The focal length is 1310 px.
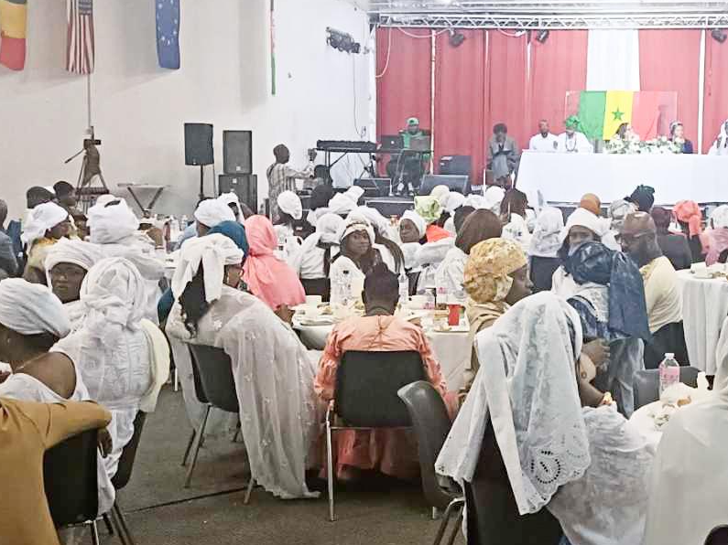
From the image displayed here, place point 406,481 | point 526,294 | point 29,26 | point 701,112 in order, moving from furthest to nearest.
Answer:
point 701,112 > point 29,26 > point 406,481 > point 526,294

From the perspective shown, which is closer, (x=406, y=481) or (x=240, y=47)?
(x=406, y=481)

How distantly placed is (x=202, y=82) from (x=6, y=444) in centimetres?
1412

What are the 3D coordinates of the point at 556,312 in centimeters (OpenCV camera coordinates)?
(54, 11, 362)

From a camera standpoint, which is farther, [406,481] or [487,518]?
[406,481]

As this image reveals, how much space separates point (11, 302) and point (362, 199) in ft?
40.3

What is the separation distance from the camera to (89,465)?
4131 millimetres

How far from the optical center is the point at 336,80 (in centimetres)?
2005

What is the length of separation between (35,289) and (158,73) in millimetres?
13108

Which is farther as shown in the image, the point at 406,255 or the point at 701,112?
the point at 701,112

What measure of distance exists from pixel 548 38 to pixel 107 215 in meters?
15.0

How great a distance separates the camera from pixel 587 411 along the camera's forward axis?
3.63 meters

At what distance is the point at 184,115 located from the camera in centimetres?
1701

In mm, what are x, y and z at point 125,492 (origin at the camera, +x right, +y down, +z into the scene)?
(-1206, 1123, 6755)

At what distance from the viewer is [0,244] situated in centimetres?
917

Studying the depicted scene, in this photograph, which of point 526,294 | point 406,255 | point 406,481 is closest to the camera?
point 526,294

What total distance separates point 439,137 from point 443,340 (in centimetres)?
1629

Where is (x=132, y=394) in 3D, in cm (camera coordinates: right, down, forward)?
(-96, 51, 555)

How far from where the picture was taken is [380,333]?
19.8 feet

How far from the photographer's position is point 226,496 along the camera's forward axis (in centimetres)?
663

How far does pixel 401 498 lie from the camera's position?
651 centimetres

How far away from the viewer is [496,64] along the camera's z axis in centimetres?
2252

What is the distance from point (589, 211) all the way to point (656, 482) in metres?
7.43
